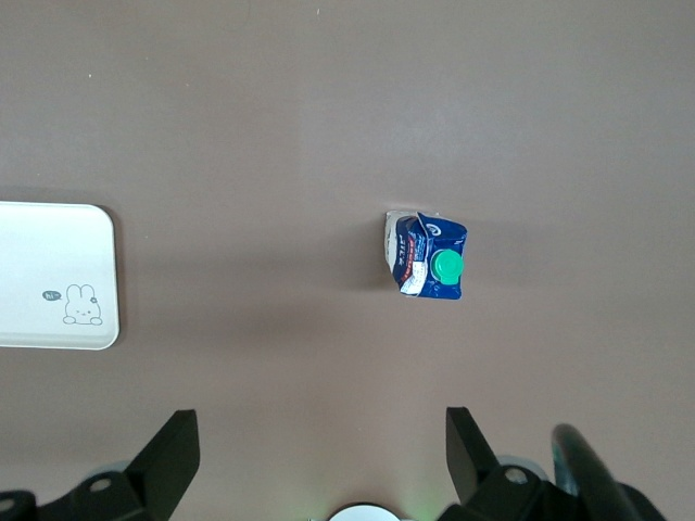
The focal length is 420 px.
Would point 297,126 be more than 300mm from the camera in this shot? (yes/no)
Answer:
Yes.
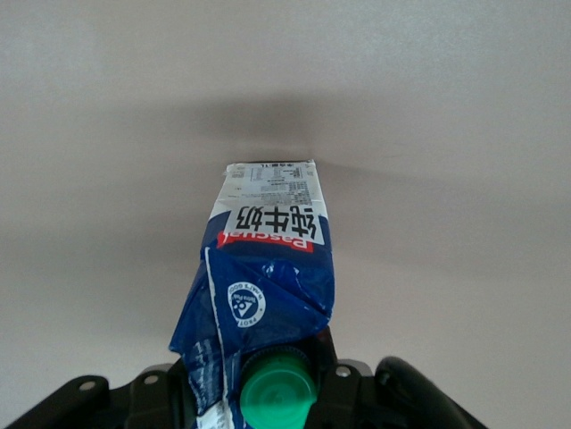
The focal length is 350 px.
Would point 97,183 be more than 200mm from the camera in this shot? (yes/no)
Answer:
Yes.
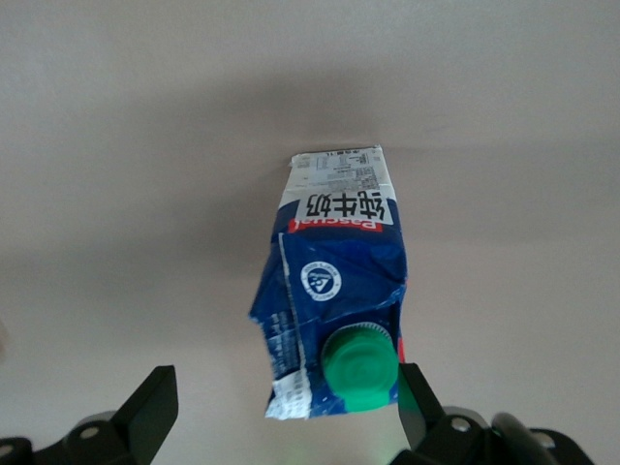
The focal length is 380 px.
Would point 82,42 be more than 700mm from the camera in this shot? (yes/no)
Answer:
No.
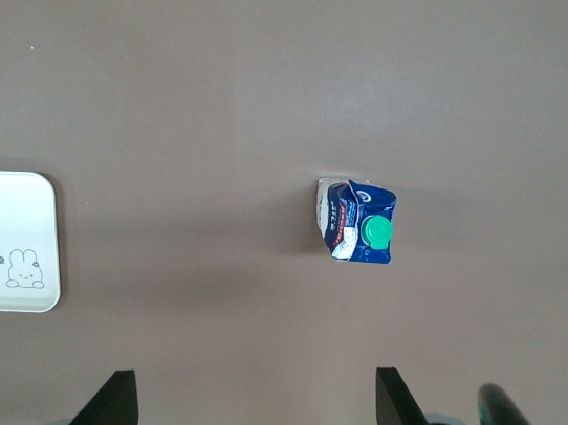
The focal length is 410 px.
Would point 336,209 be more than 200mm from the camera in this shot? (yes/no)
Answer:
Yes.
